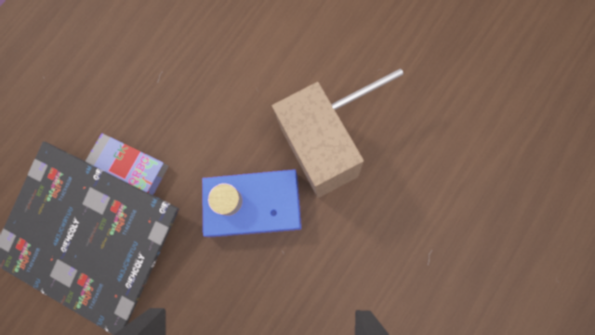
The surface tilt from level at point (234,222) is 0 deg.
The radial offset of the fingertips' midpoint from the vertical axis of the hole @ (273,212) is 0.062 m.
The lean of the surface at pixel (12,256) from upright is 80 deg.
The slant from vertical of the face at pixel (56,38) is 90 deg.
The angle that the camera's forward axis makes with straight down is 14 deg.
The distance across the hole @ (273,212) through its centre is 0.005 m.
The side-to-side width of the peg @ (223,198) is 0.023 m.
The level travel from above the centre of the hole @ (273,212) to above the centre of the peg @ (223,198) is 0.038 m.
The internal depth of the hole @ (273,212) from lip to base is 0.006 m.
